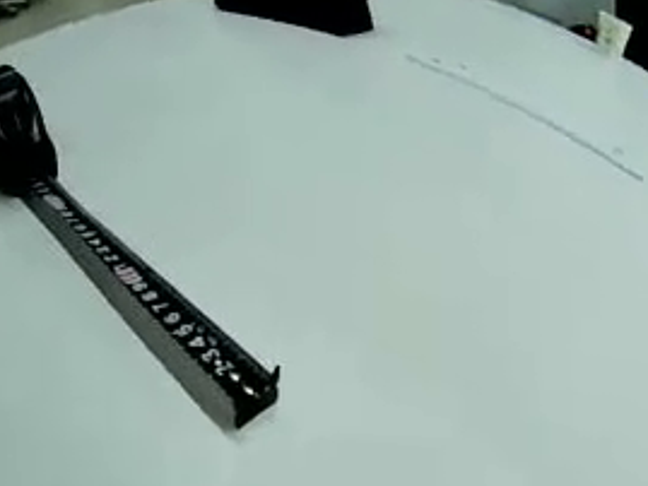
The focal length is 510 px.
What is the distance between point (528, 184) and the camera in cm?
36.3

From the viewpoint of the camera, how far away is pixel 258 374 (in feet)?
0.710

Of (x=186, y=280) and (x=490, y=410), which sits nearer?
(x=490, y=410)

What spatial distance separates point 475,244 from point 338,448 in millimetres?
161

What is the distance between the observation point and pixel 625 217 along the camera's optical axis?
0.354 metres

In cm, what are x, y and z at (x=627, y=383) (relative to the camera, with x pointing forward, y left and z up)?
(23.9, -17.1, -6.8)

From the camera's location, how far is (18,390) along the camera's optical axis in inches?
7.93

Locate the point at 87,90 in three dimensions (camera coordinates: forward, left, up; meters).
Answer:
(0.431, 0.213, 0.152)

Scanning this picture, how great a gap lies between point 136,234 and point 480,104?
1.093 feet

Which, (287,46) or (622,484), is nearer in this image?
(622,484)

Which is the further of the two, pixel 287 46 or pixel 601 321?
pixel 287 46

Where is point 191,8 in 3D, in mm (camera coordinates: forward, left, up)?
(625, 162, 324)

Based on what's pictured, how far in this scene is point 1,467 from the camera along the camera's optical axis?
0.171m

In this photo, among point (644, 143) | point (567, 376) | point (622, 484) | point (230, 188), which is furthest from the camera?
point (644, 143)

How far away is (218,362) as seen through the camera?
8.71 inches

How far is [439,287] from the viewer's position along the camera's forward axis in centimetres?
27.5

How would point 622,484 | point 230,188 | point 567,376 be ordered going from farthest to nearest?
point 230,188 > point 567,376 > point 622,484

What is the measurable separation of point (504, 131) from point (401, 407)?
0.964ft

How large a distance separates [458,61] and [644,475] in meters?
0.455

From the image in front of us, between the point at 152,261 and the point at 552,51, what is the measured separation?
62.1cm

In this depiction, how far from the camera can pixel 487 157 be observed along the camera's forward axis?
0.384 m

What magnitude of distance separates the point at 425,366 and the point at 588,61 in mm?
619

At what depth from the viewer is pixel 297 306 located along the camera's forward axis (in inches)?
10.05
